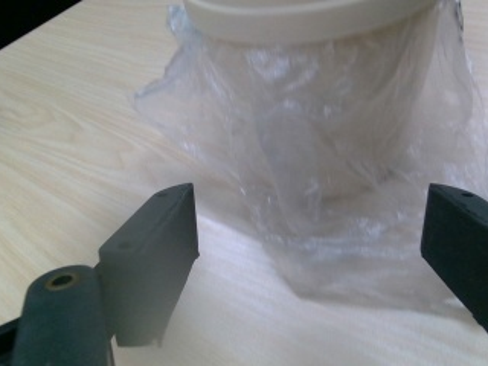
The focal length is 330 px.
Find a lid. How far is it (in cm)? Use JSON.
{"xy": [266, 22], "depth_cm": 13.1}
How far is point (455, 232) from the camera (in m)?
0.087
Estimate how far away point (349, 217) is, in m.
0.215
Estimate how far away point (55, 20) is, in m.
0.514
